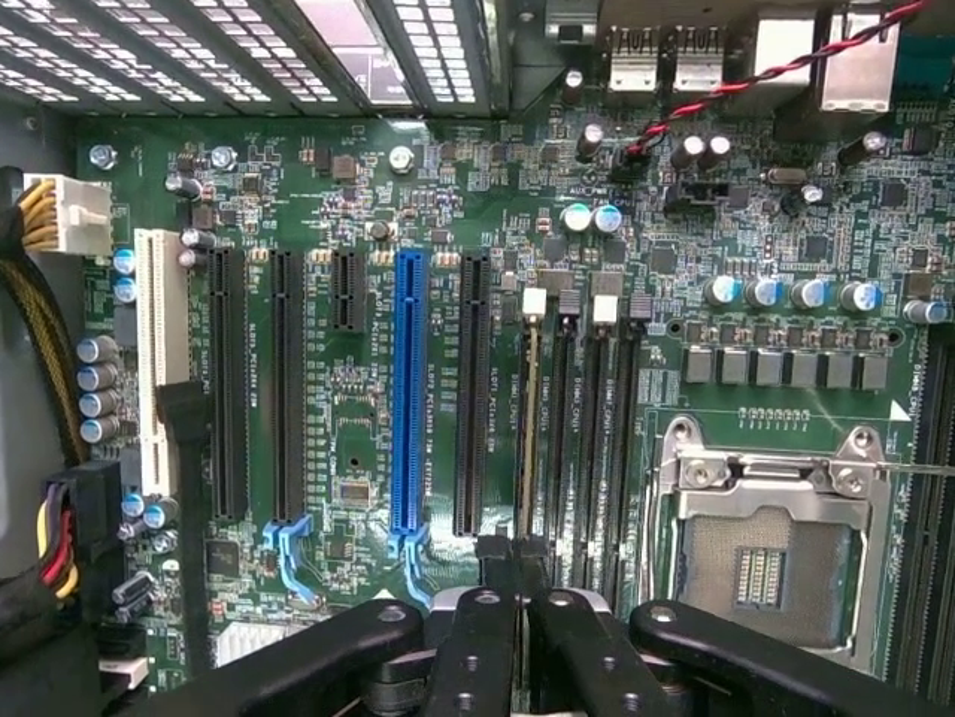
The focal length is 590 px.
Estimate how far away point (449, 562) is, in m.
0.197
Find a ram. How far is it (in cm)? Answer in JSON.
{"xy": [528, 433], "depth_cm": 18.6}
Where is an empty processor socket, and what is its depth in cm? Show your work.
Location: (769, 553)
Edges: (658, 525), (885, 550)
Size in pixels = √((885 − 658)² + (550 − 525)²) = 228 px
Physical size ≈ 7.1 cm
Distance from the camera = focal length × physical size / size in pixels = 590 × 7.1 / 228 = 18.4 cm
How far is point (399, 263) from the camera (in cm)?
17.8
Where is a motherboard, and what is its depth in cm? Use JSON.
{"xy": [448, 194], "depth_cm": 18.4}
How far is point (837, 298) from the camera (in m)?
0.178
